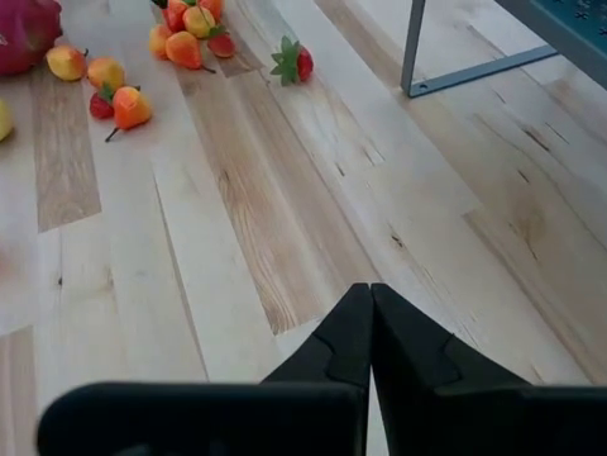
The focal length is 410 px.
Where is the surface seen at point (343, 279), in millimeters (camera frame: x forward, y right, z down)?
(272, 27, 34)

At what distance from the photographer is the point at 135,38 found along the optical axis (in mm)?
457

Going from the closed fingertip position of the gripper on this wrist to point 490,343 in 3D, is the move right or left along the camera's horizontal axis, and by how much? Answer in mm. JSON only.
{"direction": "right", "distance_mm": 94}

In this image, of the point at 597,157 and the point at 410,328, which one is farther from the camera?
the point at 597,157

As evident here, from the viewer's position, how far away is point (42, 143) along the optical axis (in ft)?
1.217

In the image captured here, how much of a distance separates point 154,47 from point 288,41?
13.8cm

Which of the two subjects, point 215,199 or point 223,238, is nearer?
point 223,238

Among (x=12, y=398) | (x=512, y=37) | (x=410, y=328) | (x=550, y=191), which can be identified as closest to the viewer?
(x=410, y=328)

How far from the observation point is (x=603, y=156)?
311mm

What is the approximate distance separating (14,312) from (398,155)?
295 mm

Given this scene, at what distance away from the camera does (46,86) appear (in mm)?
418

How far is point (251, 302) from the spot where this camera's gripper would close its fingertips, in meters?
0.171

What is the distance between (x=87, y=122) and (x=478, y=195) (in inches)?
13.58

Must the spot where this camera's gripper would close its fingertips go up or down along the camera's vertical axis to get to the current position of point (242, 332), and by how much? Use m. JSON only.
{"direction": "down", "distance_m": 0.046}

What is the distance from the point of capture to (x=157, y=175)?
33.9cm

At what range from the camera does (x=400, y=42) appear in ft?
1.372

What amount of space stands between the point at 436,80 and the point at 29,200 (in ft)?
1.188

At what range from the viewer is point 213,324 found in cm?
26.2

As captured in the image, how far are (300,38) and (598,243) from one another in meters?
0.340

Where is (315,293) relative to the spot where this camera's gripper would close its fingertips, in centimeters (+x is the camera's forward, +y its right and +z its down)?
(16.0, -1.0, 2.4)

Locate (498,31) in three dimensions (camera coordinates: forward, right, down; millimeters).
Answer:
(416, 207, -208)

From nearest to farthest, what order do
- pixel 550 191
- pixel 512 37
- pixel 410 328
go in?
pixel 410 328 → pixel 550 191 → pixel 512 37

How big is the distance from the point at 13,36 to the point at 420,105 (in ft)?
1.217

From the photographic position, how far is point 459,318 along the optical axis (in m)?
0.249

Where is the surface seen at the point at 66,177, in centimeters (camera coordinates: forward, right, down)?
(34.6, -19.3, -4.1)

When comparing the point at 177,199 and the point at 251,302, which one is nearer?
the point at 251,302

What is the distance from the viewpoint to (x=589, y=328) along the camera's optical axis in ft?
0.776
